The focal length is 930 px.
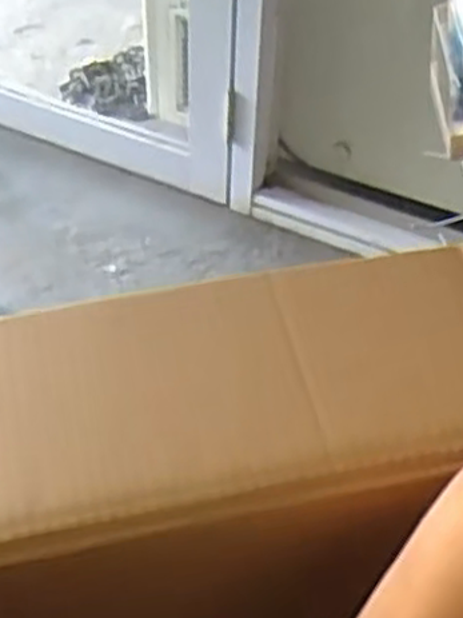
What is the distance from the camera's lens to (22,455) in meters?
0.459

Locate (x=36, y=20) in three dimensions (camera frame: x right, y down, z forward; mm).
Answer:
(-498, -733, 2427)

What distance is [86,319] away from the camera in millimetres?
507

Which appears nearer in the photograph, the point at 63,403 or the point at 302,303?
the point at 63,403

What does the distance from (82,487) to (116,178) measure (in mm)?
1552

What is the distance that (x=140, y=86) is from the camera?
2.175m

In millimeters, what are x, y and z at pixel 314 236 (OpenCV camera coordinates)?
(162, -138, 1826)

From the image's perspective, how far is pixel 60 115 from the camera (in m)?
1.950

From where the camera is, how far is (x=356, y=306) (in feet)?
1.737

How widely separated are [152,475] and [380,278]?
18.3 centimetres

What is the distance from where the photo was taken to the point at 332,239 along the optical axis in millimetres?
1819

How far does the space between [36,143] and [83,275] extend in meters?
0.435

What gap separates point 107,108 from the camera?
215.8 cm

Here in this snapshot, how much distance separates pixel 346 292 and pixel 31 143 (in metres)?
1.600

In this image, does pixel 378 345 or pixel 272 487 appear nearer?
pixel 272 487

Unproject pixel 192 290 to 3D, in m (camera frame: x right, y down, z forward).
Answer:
(-0.022, -0.010, 0.524)

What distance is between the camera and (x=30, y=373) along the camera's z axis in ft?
1.608

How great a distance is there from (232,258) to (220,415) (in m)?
1.299

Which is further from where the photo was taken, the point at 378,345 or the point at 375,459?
the point at 378,345

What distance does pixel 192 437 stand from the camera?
1.549 feet

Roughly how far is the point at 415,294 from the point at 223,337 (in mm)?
115
